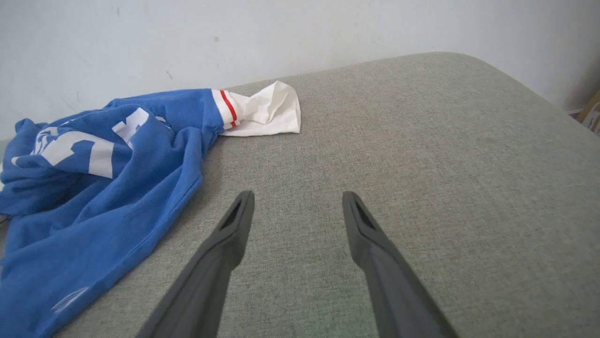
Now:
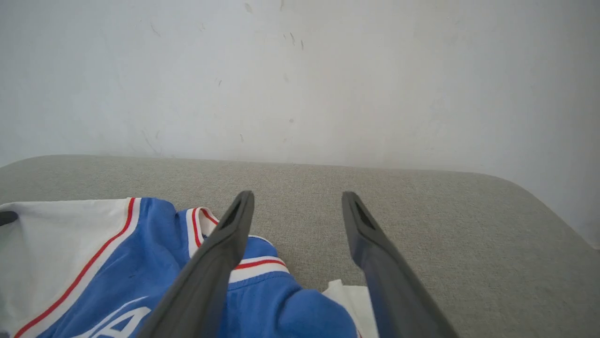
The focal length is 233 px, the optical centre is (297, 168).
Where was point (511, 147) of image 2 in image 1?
[460, 18]
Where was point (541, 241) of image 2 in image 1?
[486, 98]
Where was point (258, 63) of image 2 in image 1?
out of view
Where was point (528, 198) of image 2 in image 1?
[476, 63]
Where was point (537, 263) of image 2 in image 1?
[481, 117]
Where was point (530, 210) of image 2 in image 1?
[477, 73]
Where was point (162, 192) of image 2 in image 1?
hidden
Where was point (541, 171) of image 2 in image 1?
[494, 41]
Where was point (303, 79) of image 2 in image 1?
out of view
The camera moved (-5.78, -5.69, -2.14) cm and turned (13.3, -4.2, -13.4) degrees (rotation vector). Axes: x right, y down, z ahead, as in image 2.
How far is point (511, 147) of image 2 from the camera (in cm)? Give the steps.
Match in image 1: (460, 18)
Lens distortion: too large to triangulate
Depth ≈ 47.5 cm
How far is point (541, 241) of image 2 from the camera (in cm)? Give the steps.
Match in image 1: (486, 98)
Lens distortion: too large to triangulate
Depth ≈ 27.0 cm
